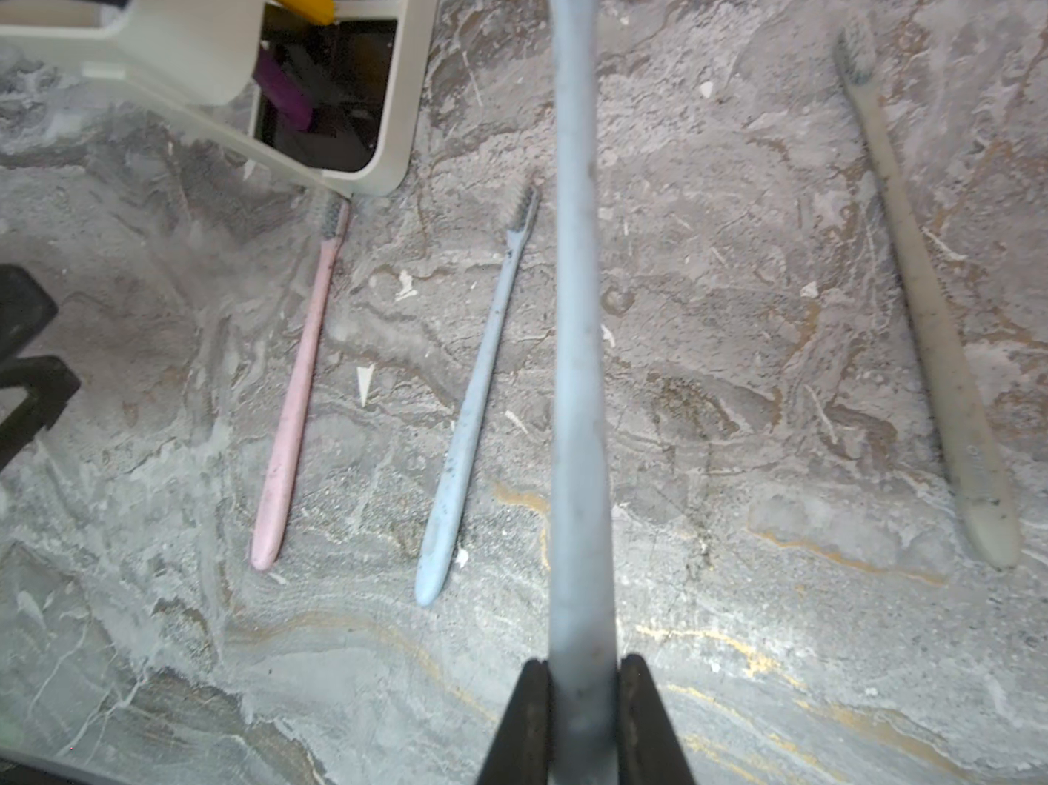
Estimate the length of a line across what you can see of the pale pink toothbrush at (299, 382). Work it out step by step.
Real span ≈ 18.9 cm
Edges: (261, 571), (337, 195)
Apparent span = √((337 − 261)² + (571 − 195)²) = 384 px
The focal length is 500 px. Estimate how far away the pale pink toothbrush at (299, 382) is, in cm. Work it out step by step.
Depth = focal length × real span / apparent span = 500 × 18.9 / 384 = 24.6 cm
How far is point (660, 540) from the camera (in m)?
0.211
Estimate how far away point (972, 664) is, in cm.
17.9
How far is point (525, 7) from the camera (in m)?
0.226
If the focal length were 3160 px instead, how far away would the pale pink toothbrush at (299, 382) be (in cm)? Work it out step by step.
Depth = focal length × real span / apparent span = 3160 × 18.9 / 384 = 155.5 cm
